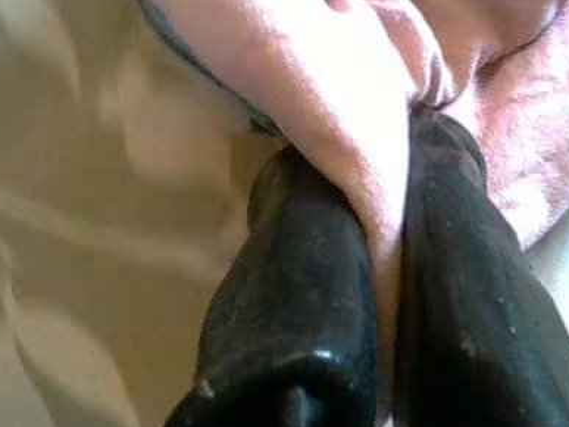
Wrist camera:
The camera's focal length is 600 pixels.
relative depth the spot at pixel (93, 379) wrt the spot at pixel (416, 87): 4cm.
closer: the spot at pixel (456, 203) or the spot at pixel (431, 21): The spot at pixel (456, 203).
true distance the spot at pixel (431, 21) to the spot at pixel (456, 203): 4cm.
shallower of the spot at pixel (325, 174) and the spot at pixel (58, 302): The spot at pixel (325, 174).
